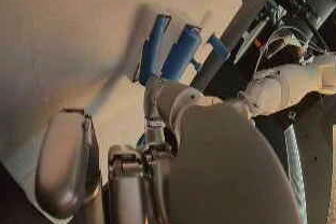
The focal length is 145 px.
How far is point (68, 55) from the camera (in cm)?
6.4
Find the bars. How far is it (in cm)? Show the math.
Location: (171, 51)
Edges: (171, 48), (193, 59)
Size in pixels = √((193 - 171)² + (59 - 48)²) = 25 px
True size ≈ 2.4 cm
Depth = focal length × true size / size in pixels = 145 × 2.4 / 25 = 13.9 cm
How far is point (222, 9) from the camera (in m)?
0.205
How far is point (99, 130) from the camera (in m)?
0.149
